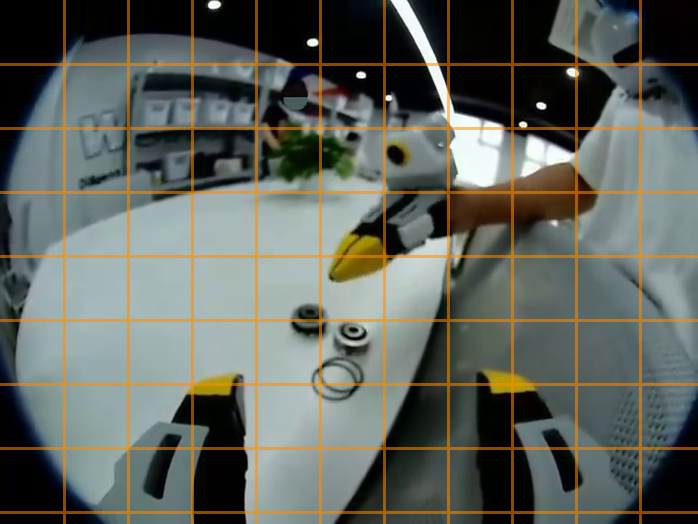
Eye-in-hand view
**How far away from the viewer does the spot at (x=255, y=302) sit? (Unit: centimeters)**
30cm.

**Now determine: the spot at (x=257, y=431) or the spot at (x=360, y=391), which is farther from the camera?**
The spot at (x=360, y=391).

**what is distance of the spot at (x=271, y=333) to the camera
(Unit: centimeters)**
25cm.

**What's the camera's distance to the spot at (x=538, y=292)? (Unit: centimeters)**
20cm.

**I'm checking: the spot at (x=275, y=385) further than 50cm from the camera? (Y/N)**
N.

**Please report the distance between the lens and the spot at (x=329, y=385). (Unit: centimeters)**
20cm.

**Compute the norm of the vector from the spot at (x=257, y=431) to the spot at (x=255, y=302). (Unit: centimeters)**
18cm.

